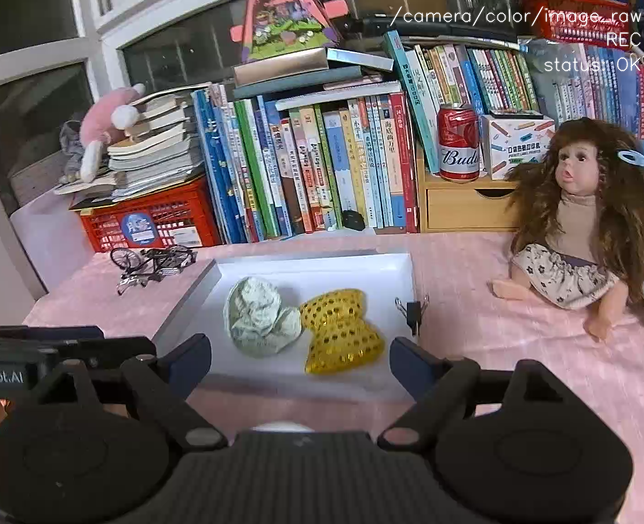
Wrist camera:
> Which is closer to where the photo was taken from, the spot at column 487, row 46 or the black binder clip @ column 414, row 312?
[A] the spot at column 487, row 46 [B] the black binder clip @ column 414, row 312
B
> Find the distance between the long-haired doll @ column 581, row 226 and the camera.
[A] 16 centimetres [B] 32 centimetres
B
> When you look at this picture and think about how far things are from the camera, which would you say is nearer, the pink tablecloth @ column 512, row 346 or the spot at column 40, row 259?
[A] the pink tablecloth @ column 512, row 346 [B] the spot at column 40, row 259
A
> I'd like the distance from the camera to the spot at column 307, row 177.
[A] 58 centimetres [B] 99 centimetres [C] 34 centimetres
A
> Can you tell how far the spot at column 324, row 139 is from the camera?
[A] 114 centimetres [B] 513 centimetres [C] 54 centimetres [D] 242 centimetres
C
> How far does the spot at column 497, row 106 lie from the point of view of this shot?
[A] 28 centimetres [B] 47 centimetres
B
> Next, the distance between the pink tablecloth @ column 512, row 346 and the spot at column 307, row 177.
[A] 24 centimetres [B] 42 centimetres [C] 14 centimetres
B
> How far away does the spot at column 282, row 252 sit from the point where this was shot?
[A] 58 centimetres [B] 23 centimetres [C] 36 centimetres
A
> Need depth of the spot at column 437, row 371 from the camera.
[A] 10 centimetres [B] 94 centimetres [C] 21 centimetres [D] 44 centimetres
A
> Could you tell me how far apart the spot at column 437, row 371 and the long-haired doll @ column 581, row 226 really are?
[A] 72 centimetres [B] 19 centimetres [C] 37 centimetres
C
